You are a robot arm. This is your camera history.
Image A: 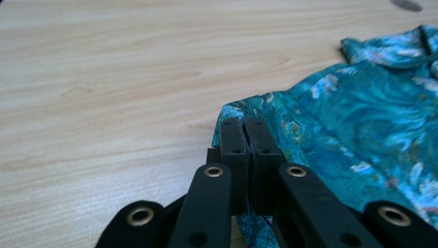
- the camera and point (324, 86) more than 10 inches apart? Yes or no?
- No
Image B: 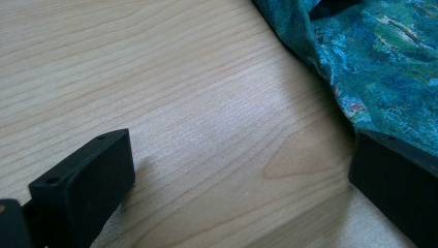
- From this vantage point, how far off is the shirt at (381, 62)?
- 5.0 inches
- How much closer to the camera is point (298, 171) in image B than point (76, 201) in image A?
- 1.2 inches
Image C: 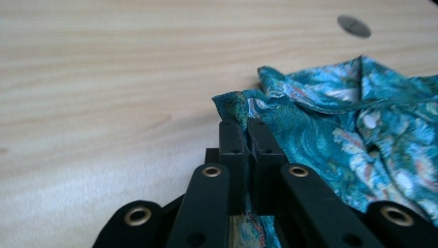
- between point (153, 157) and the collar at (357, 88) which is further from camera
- The collar at (357, 88)
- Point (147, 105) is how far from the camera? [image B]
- 4.4 inches
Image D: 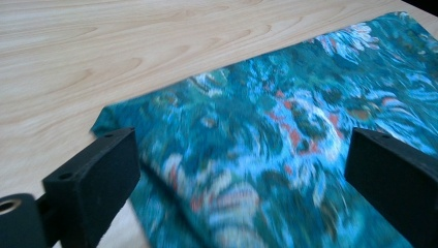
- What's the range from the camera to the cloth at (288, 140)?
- 6.3 inches
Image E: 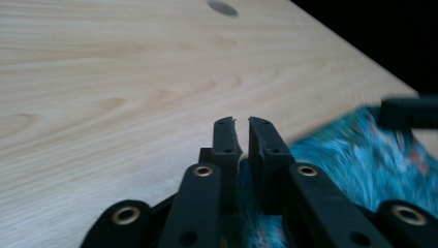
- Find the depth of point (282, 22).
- 15.6 inches
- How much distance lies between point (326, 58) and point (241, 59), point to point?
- 7.0 inches
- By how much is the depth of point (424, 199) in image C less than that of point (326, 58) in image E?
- 7.3 inches
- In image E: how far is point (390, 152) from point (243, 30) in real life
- 9.1 inches
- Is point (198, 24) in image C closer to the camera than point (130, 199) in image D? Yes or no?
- No
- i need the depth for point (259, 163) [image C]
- 3.0 inches
